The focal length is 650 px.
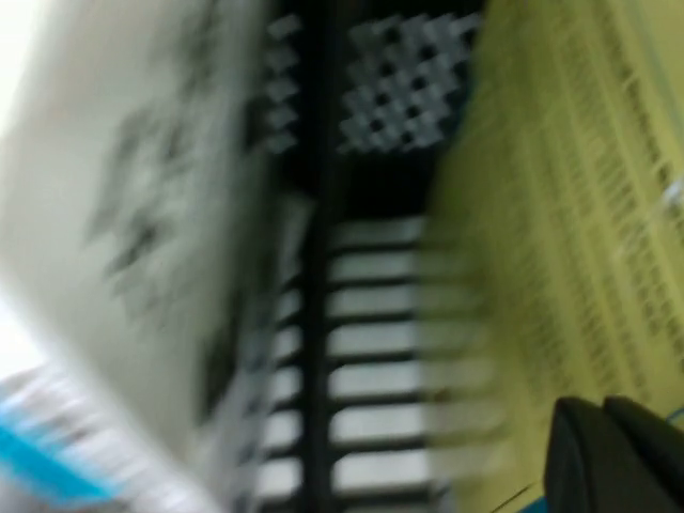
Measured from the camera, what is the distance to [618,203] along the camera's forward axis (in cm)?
17.7

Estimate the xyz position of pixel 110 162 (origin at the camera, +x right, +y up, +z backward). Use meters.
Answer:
(-0.041, 0.019, -0.115)

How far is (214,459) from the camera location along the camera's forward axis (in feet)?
0.70

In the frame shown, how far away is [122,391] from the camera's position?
12.7 centimetres

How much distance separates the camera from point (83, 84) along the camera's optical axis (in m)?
0.10

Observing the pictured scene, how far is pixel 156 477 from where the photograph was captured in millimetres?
160

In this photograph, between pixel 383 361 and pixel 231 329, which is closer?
pixel 231 329

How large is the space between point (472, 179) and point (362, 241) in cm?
11.3

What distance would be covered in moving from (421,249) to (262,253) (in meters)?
0.12

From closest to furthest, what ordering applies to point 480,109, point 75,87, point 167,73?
1. point 75,87
2. point 167,73
3. point 480,109

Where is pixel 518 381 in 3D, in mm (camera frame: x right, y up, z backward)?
(64, -40, -234)

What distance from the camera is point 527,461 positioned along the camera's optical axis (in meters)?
0.22

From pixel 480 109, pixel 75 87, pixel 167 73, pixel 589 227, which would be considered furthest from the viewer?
pixel 480 109

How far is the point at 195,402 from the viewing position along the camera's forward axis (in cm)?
18.5

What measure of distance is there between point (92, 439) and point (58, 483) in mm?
52

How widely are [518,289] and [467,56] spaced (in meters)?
0.13

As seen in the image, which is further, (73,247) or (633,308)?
(633,308)

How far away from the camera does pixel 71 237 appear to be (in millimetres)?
102

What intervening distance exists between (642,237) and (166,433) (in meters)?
0.13

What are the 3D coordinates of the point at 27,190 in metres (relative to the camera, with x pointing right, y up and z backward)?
(-0.043, 0.011, -0.089)

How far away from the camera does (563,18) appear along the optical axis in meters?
0.21

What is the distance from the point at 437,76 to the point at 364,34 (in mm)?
42

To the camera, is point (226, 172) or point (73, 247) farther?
point (226, 172)
